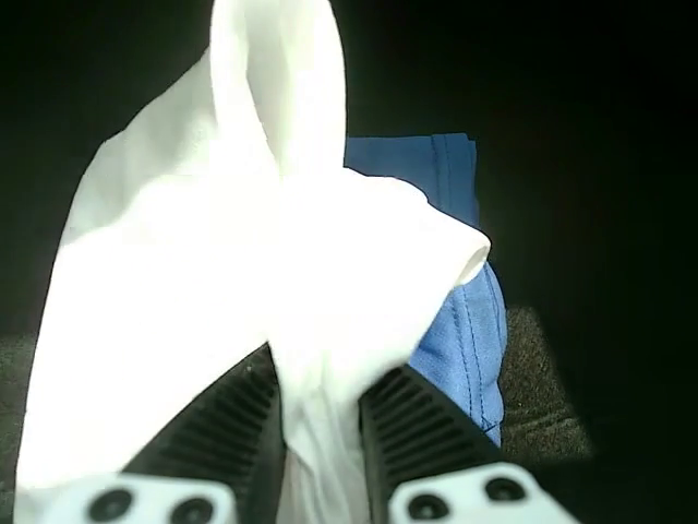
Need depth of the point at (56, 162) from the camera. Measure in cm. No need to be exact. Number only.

24

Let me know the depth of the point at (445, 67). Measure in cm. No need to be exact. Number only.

30

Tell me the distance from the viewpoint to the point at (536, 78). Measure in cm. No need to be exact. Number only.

32

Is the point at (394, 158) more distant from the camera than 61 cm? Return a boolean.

False

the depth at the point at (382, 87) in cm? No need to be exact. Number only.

29

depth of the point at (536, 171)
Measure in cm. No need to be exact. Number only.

31

